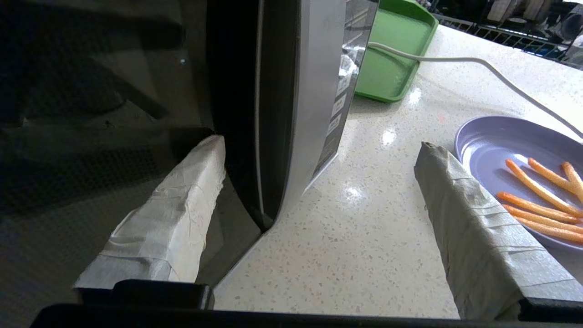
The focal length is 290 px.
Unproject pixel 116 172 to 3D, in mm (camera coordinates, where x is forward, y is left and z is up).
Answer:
(103, 62, -3)

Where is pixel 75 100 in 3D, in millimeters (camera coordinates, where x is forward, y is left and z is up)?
(83, 62, 18)

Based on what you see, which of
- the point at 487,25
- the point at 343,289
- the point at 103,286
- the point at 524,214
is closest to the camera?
the point at 103,286

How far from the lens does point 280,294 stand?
0.230 m

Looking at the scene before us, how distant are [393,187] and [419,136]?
0.101m

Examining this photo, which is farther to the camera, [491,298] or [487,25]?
[487,25]

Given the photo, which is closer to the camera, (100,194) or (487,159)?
(100,194)

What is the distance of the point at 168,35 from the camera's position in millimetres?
99

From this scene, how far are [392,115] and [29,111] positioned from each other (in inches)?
15.29

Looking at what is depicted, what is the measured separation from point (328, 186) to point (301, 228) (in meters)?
0.058

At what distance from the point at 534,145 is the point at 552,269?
0.408 metres

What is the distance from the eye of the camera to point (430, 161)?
0.380ft

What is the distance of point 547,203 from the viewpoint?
0.326 metres

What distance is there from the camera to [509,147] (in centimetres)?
37.7

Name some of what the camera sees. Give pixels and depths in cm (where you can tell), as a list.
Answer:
- microwave [314,82]
- white cable [475,59]
- green tray [387,74]: 46.6 cm

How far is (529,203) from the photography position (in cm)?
31.3

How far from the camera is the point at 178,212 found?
0.274ft

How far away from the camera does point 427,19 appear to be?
24.33 inches
